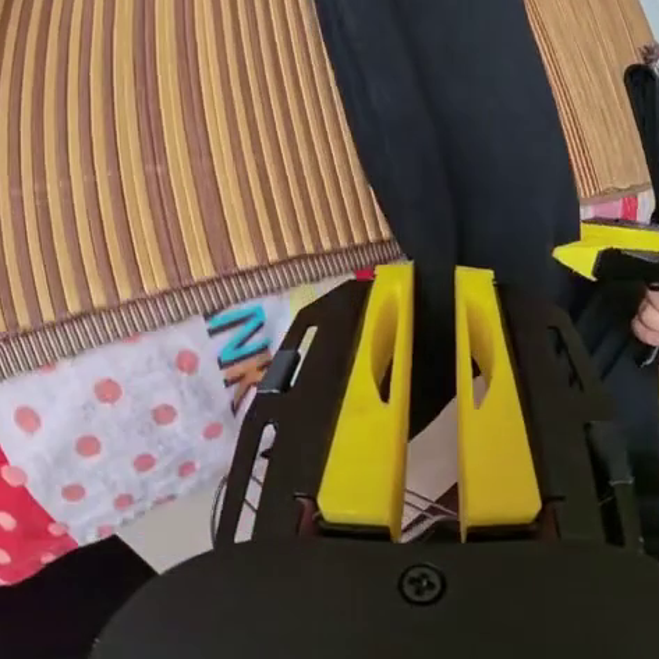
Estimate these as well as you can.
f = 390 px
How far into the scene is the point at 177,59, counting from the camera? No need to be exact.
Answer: ~0.18 m
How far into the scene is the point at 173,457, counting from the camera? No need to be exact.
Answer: ~0.22 m
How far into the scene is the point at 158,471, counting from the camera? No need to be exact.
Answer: ~0.21 m
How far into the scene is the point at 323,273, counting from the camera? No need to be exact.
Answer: ~0.24 m
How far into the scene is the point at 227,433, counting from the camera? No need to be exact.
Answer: ~0.24 m
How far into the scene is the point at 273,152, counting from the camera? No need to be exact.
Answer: ~0.21 m
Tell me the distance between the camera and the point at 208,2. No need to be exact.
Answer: ~0.18 m
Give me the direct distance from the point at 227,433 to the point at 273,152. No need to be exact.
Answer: ~0.17 m
